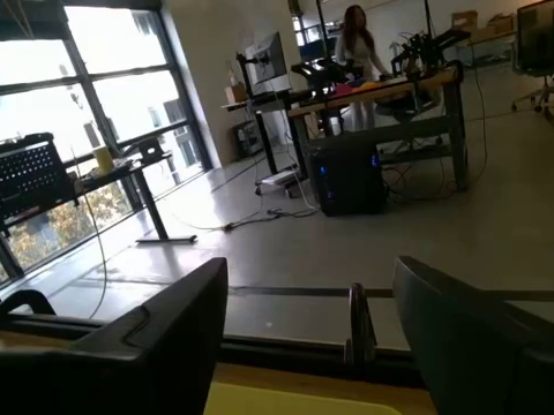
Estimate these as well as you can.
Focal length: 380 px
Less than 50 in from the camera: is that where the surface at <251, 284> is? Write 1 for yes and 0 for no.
0

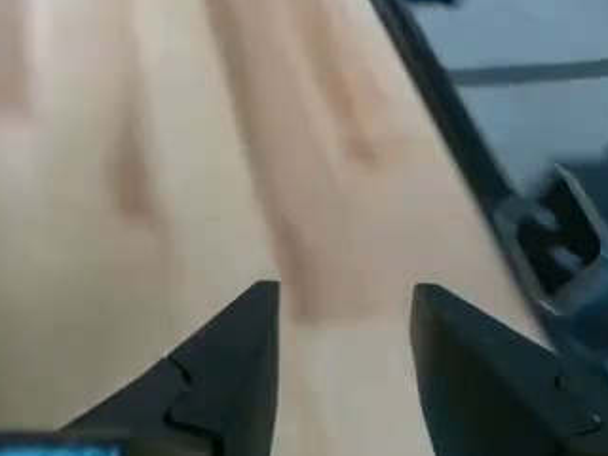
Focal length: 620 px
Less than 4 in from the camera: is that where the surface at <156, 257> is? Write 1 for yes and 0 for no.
0

